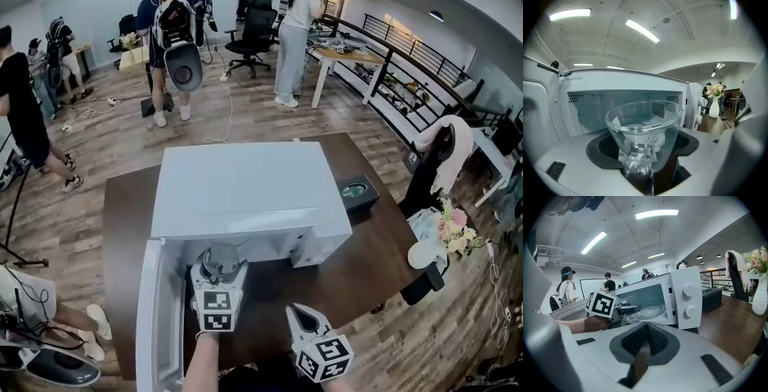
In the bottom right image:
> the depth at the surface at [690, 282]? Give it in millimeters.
Looks like 159 mm.
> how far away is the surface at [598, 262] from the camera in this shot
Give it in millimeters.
The depth is 3018 mm.
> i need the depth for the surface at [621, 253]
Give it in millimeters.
I'd estimate 3620 mm.
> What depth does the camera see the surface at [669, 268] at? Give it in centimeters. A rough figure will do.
I'd say 476 cm.
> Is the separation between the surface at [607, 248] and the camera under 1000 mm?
No.
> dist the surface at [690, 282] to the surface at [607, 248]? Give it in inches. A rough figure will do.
~174 in
